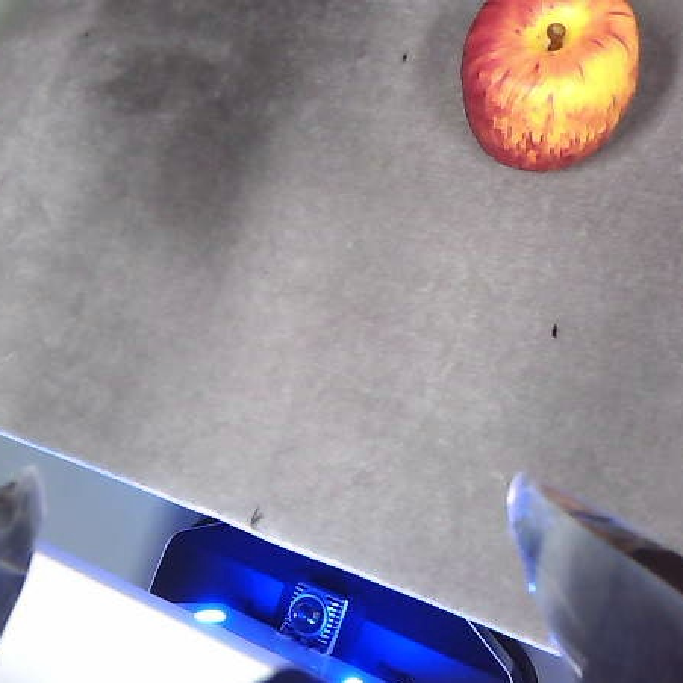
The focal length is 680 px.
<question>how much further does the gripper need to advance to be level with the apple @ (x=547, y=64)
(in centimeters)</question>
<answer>16.9</answer>
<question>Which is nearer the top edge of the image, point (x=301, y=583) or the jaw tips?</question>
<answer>the jaw tips</answer>
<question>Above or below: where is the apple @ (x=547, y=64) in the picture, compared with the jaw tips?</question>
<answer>above</answer>
